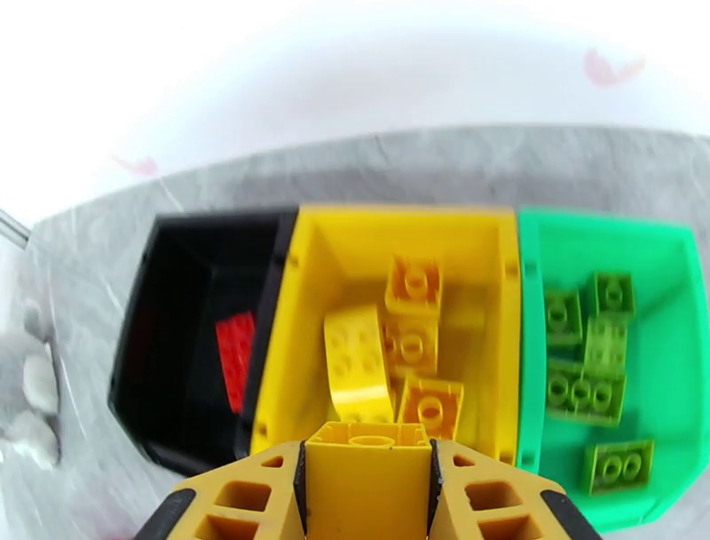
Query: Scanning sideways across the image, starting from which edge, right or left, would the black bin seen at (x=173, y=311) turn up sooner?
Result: left
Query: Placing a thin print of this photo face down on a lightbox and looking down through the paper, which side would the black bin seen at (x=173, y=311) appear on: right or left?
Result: right
